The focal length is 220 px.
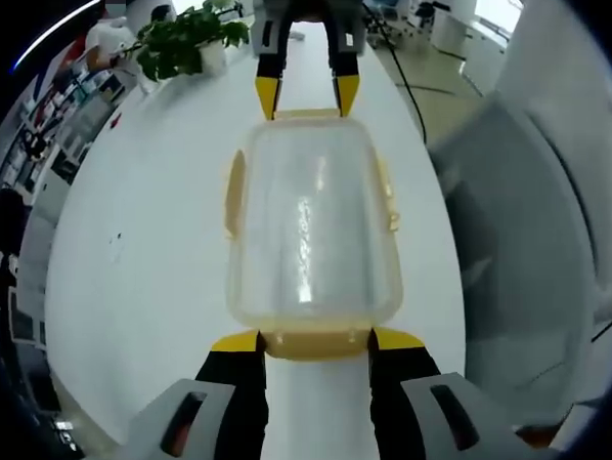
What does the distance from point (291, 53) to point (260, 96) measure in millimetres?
552

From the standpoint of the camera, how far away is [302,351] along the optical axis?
4.34 inches

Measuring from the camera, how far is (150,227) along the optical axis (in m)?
0.316

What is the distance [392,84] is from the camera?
1.319 ft

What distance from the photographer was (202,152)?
368mm

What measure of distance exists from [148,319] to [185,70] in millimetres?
673

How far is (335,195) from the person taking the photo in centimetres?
21.4

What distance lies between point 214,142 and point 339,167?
0.925ft

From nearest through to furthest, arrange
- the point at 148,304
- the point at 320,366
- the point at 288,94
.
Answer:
the point at 320,366, the point at 148,304, the point at 288,94

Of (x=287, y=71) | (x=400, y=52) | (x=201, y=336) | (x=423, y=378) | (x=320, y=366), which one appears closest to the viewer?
(x=423, y=378)

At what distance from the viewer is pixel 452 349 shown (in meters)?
0.198

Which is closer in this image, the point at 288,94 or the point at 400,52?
the point at 288,94

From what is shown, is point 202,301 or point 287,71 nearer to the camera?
point 202,301

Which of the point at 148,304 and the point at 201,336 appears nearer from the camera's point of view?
the point at 201,336

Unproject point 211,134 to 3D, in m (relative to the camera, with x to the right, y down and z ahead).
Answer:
(-0.196, -0.194, 0.385)

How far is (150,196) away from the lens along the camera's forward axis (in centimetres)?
34.5

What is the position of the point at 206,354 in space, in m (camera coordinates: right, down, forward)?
(-0.134, 0.164, 0.231)

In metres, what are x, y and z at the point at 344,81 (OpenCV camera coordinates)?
(0.033, -0.133, 0.160)

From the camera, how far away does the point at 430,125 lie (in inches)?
55.86

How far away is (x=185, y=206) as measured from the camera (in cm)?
32.2

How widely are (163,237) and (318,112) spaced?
0.992 ft

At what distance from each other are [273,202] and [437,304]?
9.10 inches

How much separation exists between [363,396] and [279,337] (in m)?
0.180
